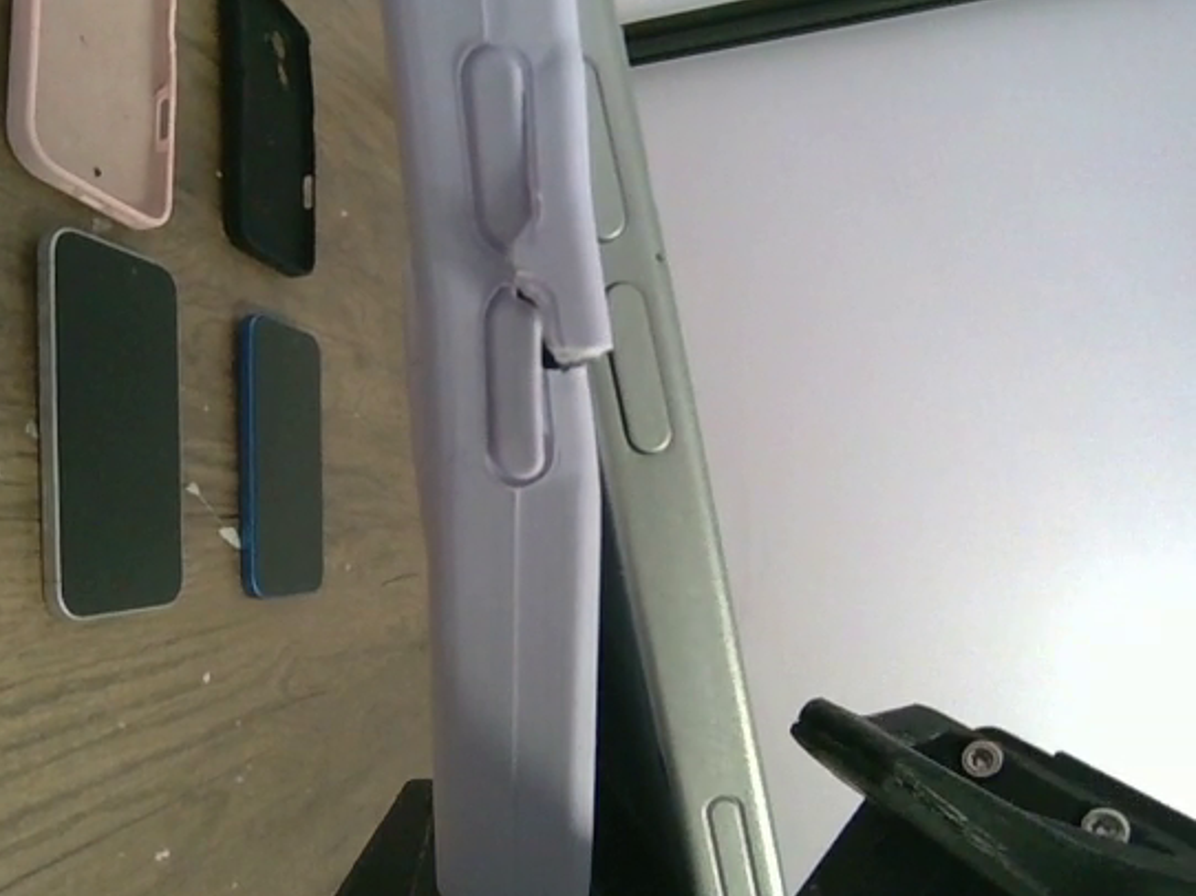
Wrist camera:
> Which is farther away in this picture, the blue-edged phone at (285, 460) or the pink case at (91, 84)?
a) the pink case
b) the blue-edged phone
b
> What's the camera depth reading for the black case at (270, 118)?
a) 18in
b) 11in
a
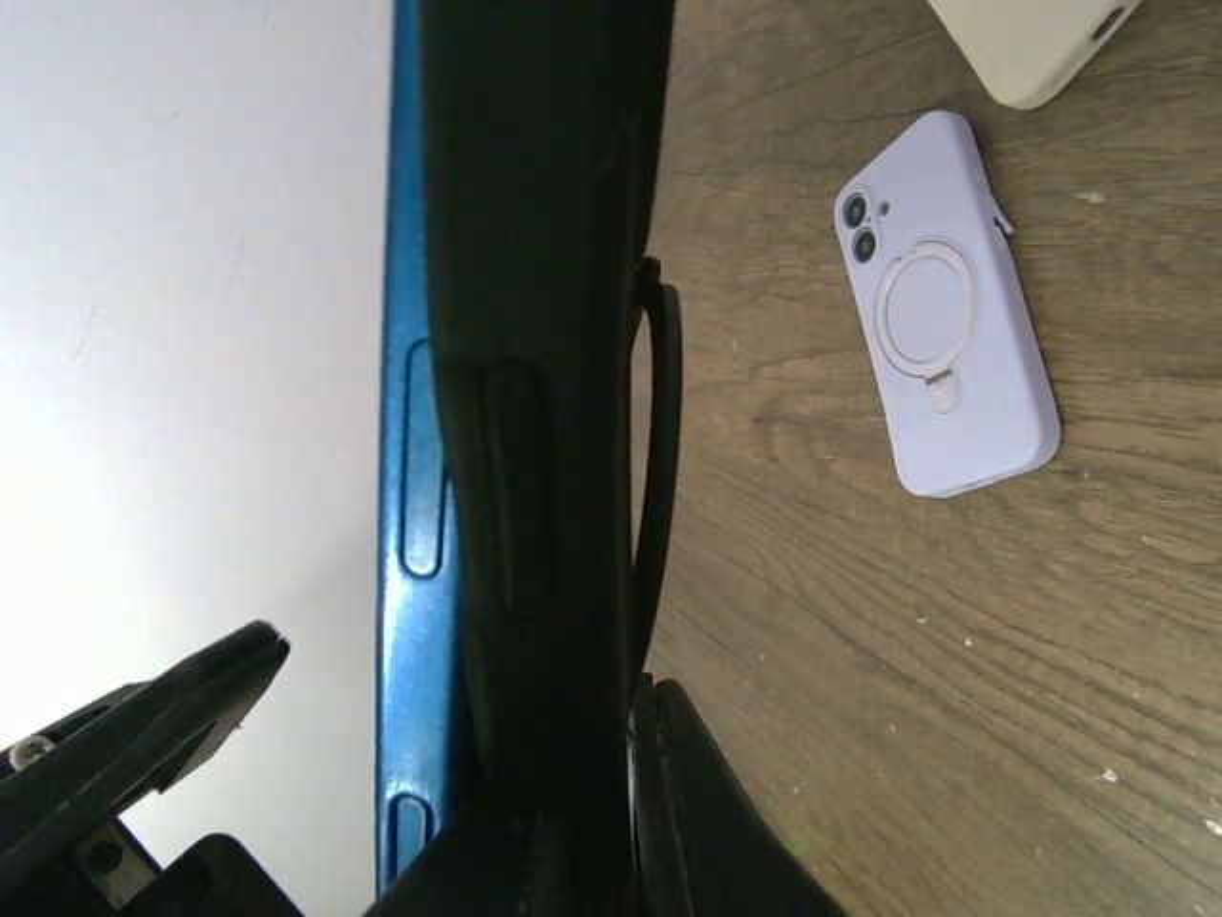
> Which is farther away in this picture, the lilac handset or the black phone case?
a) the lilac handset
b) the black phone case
a
